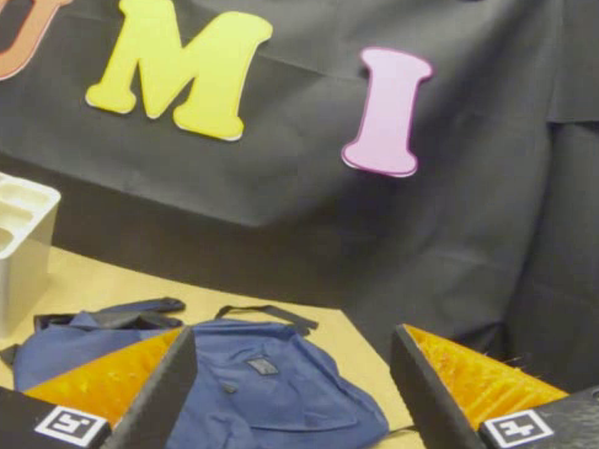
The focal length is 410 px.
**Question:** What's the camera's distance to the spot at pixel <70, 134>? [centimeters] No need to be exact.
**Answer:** 75 cm

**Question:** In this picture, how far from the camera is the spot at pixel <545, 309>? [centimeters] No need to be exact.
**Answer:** 73 cm

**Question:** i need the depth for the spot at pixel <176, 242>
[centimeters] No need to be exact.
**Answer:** 80 cm

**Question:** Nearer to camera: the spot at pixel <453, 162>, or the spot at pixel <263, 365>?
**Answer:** the spot at pixel <263, 365>

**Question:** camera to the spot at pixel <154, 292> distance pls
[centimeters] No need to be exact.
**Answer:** 75 cm

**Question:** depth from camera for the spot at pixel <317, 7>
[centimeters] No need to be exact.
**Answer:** 78 cm

